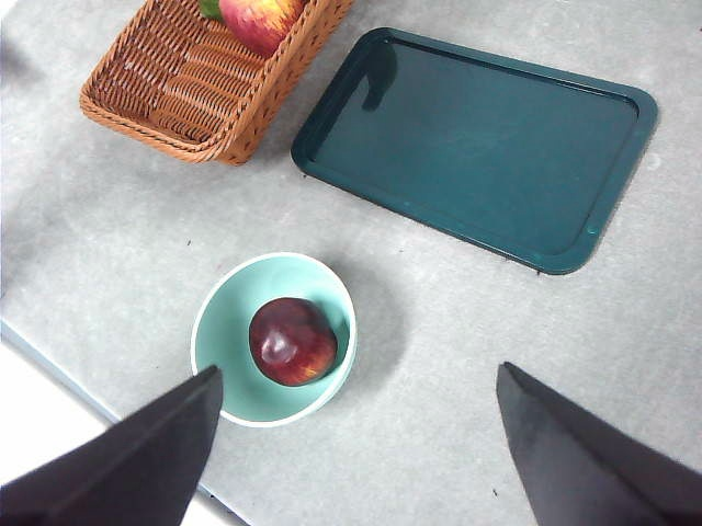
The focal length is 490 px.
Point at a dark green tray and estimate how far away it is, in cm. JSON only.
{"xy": [477, 144], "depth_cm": 40.4}
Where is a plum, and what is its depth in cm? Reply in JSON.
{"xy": [293, 341], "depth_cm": 32.8}
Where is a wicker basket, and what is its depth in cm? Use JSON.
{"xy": [203, 82], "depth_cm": 50.6}
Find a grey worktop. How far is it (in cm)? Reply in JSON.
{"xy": [461, 363], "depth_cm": 34.9}
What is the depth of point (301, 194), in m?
0.438
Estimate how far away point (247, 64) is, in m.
0.496
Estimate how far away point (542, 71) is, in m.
0.408
